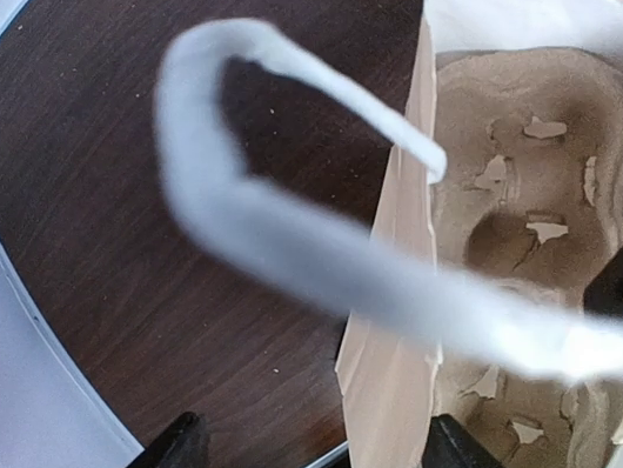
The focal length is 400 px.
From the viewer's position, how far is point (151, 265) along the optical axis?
380mm

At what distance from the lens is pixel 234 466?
1.235ft

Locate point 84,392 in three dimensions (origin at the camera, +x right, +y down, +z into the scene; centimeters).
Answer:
(-28.0, 19.5, 40.6)

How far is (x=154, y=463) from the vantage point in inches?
2.61

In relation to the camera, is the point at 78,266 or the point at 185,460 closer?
the point at 185,460

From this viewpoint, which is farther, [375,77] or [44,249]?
[44,249]

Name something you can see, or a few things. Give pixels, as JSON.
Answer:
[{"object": "blurred white handle", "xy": [279, 232]}, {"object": "pulp cup carrier", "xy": [538, 232]}, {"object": "bag wall", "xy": [396, 349]}]

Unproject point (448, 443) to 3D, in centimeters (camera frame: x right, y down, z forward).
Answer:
(3.1, 4.8, 7.8)

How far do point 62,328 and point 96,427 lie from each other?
0.447 ft

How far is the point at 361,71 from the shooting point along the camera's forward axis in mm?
346

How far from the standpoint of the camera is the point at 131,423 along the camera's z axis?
1.286 feet

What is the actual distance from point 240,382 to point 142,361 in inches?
4.42

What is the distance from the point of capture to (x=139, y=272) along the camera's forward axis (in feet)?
1.253

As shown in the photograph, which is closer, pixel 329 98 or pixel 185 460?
pixel 185 460

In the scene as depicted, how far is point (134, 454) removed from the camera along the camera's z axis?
0.404 metres

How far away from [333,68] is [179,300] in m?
0.270

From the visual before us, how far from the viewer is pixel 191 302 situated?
1.230ft

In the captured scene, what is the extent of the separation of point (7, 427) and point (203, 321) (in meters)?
0.269
